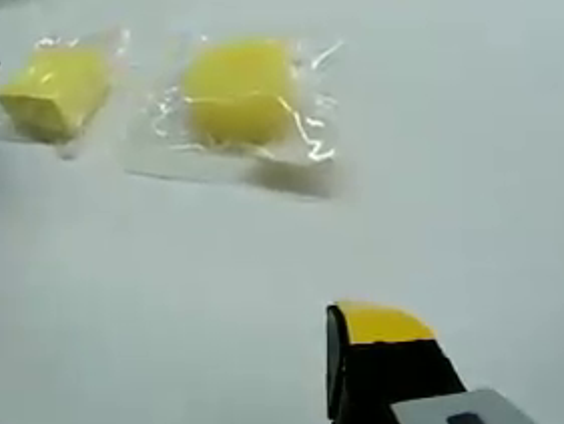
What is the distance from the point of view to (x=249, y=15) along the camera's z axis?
1.247ft

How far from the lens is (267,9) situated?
1.249 feet

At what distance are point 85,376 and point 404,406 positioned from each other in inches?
7.63

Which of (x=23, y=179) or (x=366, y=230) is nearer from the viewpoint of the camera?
(x=366, y=230)

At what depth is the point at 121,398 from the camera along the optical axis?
200 millimetres

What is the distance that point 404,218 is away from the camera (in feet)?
0.789

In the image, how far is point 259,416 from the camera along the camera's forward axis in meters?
0.192

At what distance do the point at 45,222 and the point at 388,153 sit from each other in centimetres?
24.3

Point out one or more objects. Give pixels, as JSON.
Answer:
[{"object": "white tabletop", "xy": [554, 153]}]

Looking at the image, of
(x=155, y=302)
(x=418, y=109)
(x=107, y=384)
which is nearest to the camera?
(x=107, y=384)

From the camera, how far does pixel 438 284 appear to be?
216 mm

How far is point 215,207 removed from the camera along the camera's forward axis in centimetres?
26.3

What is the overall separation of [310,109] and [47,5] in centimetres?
47.0

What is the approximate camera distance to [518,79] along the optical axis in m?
0.281

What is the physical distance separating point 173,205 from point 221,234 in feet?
0.135

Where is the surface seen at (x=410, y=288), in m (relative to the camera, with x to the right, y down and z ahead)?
(0.070, 0.042, 0.218)

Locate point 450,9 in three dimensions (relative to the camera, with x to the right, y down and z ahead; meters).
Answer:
(0.167, -0.170, 0.338)

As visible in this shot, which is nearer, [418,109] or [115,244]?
[115,244]
